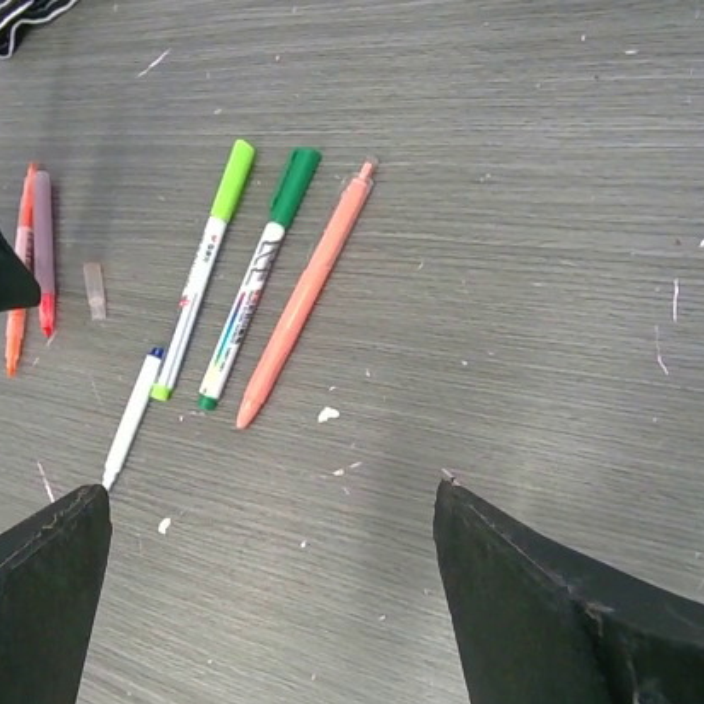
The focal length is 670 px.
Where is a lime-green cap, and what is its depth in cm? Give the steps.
Location: (241, 161)
Endpoints: (220, 217), (247, 143)
Apparent size = √((247 - 220)² + (217 - 143)²) = 79 px
Actual size ≈ 4.0 cm
Distance from the camera = focal length × actual size / apparent size = 670 × 4.0 / 79 = 33.9 cm
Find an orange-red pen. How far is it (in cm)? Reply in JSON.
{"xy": [24, 229], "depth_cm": 41.2}
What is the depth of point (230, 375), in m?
0.347
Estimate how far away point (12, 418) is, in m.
0.408
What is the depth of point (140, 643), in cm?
35.1
